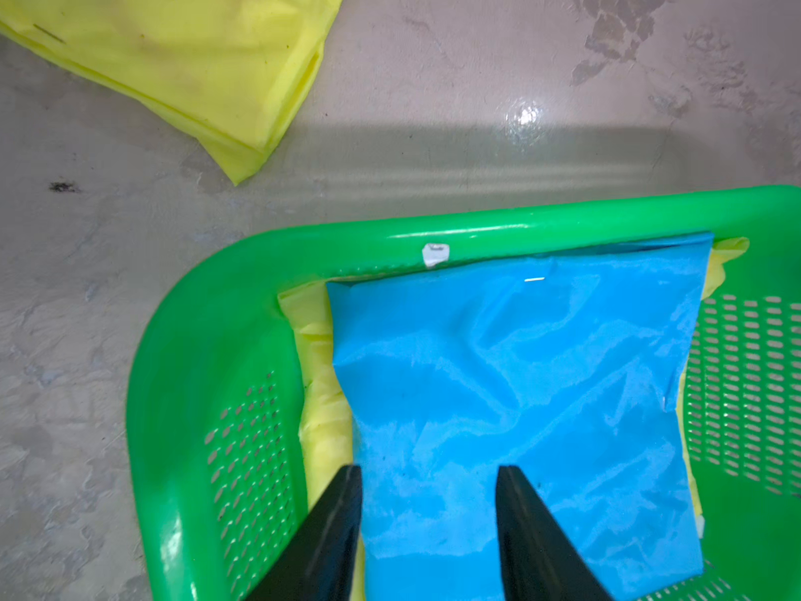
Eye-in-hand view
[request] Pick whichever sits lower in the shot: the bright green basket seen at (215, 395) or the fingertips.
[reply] The fingertips.
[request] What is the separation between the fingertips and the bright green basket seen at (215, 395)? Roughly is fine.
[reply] 0.10 meters.
